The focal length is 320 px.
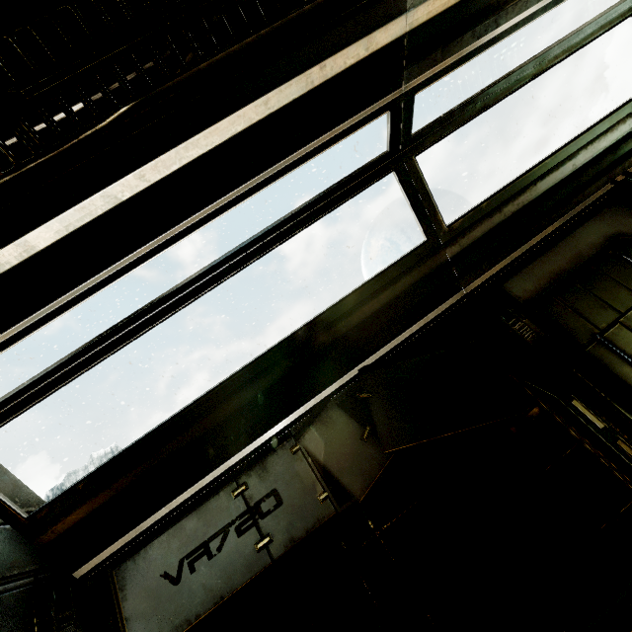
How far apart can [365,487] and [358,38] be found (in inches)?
103

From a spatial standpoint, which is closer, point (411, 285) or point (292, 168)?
point (292, 168)

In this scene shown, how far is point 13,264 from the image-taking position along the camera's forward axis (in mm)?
1413

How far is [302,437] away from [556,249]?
8.66 ft

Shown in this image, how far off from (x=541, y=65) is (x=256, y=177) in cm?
248

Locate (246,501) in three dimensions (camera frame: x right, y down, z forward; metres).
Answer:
(-0.50, 1.34, 2.28)

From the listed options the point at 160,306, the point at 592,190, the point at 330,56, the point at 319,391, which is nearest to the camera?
the point at 330,56

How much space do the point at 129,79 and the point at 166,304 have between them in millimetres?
1204

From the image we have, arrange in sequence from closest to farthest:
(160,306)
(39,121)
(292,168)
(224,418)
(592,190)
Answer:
(39,121), (292,168), (160,306), (224,418), (592,190)

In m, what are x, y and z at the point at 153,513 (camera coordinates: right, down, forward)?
(-1.18, 1.44, 2.29)

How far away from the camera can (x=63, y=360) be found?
1935mm

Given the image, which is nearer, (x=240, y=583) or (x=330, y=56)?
(x=330, y=56)

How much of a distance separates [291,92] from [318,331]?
1472 mm

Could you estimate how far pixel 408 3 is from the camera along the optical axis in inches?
61.7

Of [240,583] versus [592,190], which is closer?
[240,583]

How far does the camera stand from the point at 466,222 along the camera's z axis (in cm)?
253

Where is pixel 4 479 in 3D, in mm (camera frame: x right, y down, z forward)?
(-2184, 1145, 2215)

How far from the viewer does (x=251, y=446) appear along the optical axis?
7.86 ft

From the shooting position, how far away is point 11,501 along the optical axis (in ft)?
7.11

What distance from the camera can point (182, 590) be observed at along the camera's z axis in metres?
2.11

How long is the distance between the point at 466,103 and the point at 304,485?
3.00 metres

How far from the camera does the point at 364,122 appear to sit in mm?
1931

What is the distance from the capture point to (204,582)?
6.91 ft
